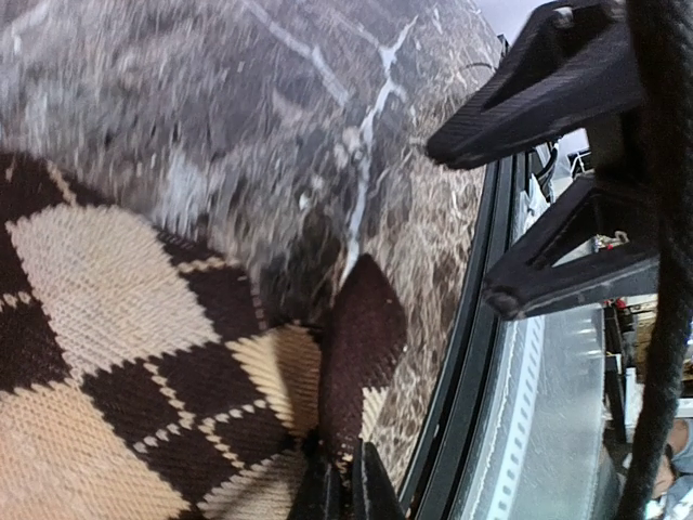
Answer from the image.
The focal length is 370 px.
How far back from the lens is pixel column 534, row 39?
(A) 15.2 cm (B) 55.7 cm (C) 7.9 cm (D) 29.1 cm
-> C
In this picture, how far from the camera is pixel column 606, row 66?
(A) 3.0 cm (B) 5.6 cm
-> B
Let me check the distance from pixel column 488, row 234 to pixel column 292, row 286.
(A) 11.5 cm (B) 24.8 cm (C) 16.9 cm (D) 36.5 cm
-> C
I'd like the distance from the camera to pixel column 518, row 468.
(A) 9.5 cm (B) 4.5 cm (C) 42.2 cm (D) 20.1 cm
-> D
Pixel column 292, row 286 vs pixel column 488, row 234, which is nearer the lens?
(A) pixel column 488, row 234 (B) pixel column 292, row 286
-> B
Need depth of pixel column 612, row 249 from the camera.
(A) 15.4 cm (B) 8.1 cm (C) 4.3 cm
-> B
